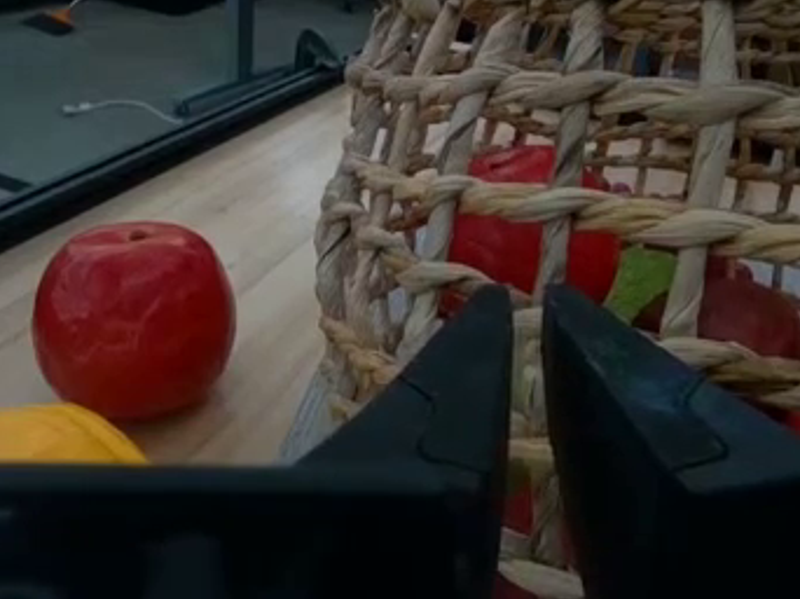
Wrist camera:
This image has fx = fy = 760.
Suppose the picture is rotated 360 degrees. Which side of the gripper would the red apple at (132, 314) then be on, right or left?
Left.
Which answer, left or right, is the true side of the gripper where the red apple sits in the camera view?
Left.
